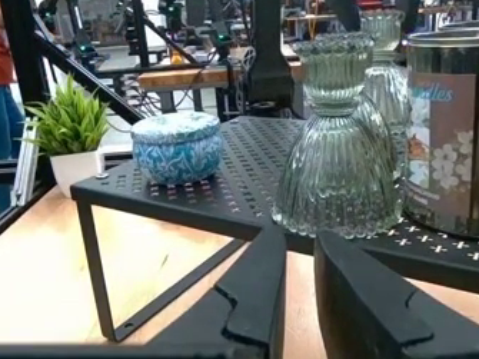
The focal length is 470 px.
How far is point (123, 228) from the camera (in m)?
0.573
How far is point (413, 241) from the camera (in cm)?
21.9
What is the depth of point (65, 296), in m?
0.438
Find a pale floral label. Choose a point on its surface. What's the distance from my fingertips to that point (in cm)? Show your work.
Where the fingertips would meet: at (306, 254), depth: about 10.9 cm
Pale floral label: at (441, 125), depth: about 20.6 cm
Ahead = object depth - fingertip depth = 20.6 - 10.9 = 9.7 cm
Right of the fingertips: about 6.9 cm
Down from the fingertips: about -4.1 cm
Distance = sqrt(ahead^2 + right^2 + down^2) = sqrt(9.7^2 + 6.9^2 + (-4.1)^2) = 12.6 cm
